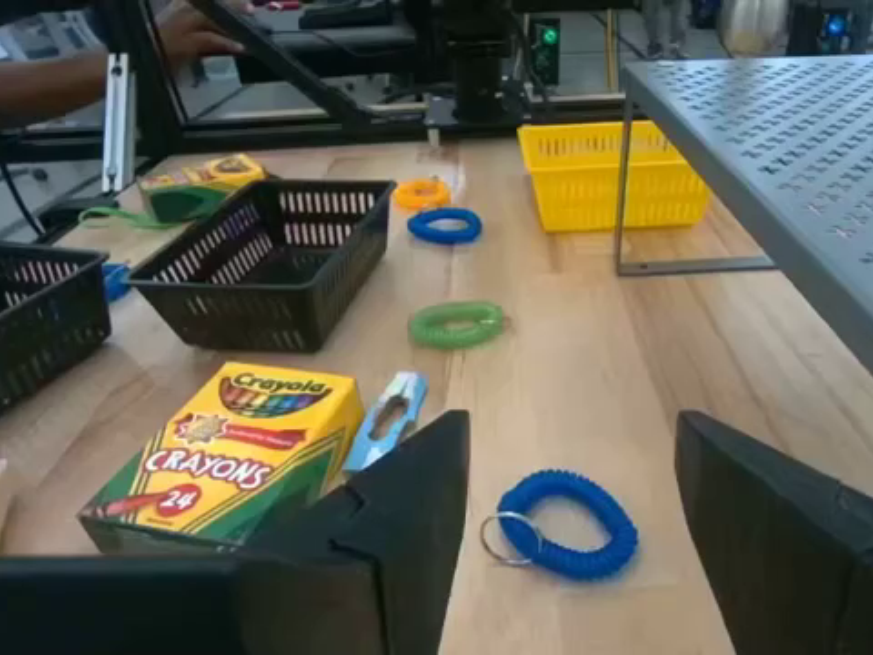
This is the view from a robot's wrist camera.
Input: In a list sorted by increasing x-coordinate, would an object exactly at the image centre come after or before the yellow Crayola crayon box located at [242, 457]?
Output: after
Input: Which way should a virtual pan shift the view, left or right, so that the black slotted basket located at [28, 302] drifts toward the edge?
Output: right
